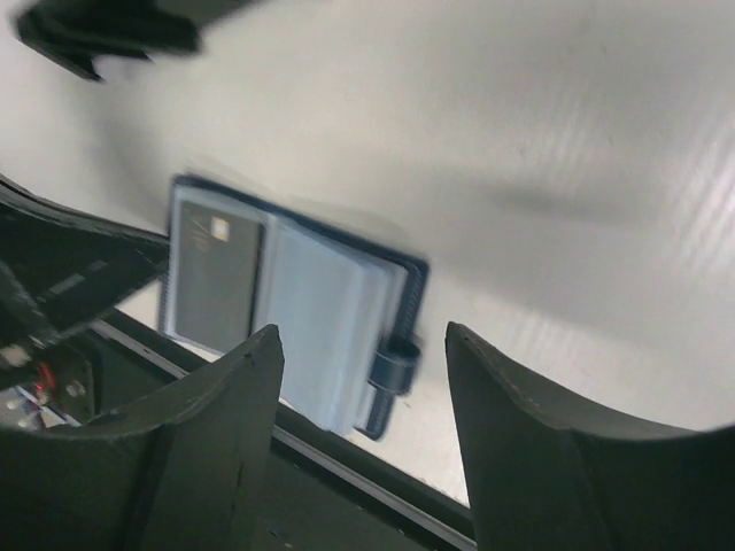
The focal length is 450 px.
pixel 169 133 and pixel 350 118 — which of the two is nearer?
pixel 350 118

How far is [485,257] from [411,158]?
5.2 centimetres

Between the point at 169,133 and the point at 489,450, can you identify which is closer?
the point at 489,450

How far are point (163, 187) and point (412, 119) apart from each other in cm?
17.0

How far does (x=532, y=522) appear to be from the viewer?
7.3 centimetres

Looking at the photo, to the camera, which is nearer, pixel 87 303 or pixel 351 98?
pixel 351 98

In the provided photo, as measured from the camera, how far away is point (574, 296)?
0.174 metres

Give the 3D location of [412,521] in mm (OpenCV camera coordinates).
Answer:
(25, 136, 243)

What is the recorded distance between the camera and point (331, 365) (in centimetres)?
24.1

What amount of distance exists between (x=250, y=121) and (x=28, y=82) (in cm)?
20.3

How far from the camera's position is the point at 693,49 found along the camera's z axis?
0.453ft

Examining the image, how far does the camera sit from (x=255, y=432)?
0.111 meters

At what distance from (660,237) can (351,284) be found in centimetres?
12.9

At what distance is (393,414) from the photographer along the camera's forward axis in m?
0.234

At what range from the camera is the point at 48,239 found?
0.714ft

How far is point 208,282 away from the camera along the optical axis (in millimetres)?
258

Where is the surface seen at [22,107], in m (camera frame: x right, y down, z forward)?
(-0.249, -0.121, 0.323)

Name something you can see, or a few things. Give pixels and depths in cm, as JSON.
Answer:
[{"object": "card holder", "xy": [327, 316], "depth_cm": 23.2}]
